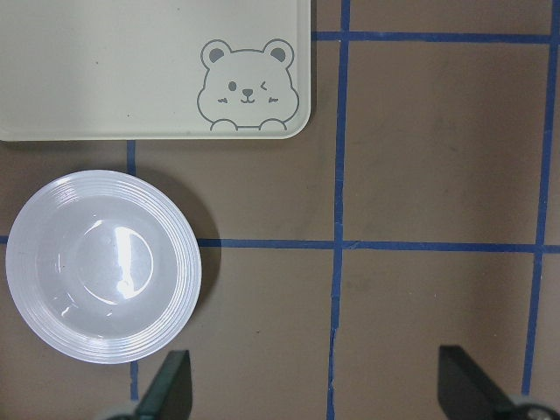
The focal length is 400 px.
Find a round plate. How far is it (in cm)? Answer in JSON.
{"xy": [103, 270], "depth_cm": 48.5}
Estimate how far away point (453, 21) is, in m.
0.454
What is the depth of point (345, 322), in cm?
49.3
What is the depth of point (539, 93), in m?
0.461
